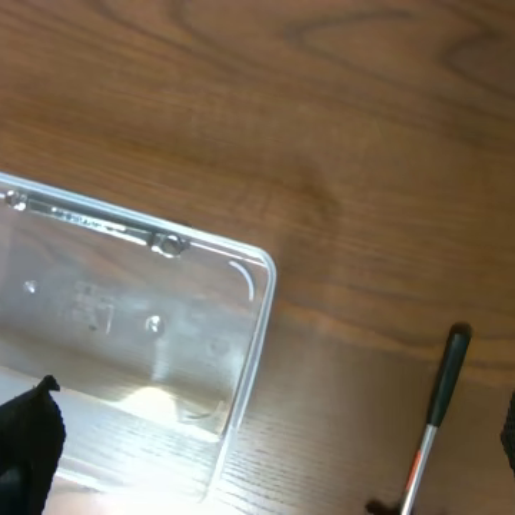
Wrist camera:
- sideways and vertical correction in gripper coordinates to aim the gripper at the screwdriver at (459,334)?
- Go 14.8 cm right and 14.7 cm down.
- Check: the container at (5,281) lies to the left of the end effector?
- Yes.
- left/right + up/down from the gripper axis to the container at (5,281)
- You'd move 25.3 cm left and 12.5 cm down.
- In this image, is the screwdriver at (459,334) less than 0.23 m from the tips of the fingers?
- No.
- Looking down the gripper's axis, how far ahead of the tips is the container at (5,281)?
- I'd say 30.0 cm.
